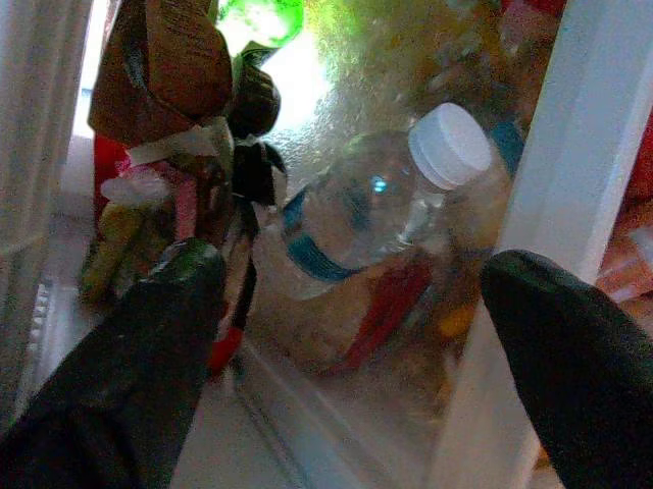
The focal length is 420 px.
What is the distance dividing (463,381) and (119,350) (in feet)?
0.396

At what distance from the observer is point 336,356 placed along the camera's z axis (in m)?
0.331

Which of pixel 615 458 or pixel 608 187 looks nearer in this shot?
pixel 615 458

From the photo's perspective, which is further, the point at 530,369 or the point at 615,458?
the point at 530,369

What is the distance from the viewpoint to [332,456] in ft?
0.760

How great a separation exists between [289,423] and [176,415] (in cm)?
22.5

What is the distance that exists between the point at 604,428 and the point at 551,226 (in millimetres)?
85

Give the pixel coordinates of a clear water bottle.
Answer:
(379, 208)

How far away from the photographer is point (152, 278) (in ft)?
0.251

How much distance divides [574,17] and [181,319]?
0.155 metres

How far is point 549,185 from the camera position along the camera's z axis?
138 millimetres

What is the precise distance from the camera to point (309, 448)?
0.250m

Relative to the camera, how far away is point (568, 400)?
0.237 feet

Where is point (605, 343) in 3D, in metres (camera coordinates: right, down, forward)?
(0.043, 0.017, 0.065)

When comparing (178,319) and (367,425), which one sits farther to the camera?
(367,425)

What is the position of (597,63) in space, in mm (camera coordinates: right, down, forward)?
(86, -57, 132)

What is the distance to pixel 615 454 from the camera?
6.2cm

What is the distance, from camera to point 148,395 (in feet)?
0.201
